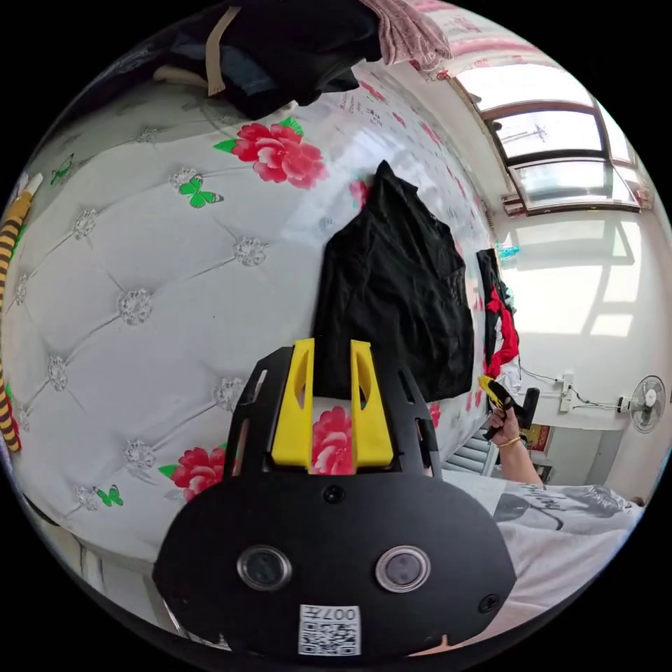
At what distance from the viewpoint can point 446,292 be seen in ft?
1.68

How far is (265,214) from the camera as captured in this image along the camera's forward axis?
0.21 meters

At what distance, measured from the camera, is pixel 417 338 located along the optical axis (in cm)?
40.0

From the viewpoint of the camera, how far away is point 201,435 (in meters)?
0.17

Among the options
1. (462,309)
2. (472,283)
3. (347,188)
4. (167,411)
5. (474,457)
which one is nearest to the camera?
(167,411)

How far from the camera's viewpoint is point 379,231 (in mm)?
327

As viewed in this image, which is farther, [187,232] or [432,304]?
[432,304]

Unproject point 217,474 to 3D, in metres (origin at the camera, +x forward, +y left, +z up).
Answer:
(0.172, 0.140, -0.154)

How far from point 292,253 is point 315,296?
0.211ft

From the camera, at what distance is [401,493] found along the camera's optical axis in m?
0.05

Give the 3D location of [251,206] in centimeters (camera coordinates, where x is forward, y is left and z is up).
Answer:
(20.1, 10.9, 17.2)

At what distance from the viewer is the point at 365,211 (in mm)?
312

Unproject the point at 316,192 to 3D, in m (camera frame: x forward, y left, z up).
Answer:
(0.259, 0.034, 0.236)

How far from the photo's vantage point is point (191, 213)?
6.18 inches

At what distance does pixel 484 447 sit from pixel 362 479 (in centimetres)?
238.7

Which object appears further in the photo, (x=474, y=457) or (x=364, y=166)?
(x=474, y=457)

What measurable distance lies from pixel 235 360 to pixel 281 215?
0.639ft

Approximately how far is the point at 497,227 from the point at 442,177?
1762mm

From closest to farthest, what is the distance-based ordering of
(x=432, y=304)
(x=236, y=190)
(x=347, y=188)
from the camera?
(x=236, y=190) → (x=347, y=188) → (x=432, y=304)

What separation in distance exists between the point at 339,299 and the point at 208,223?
196mm

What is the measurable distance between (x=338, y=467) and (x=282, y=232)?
13.96 inches

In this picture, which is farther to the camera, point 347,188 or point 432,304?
point 432,304

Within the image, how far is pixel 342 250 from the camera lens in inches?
10.93
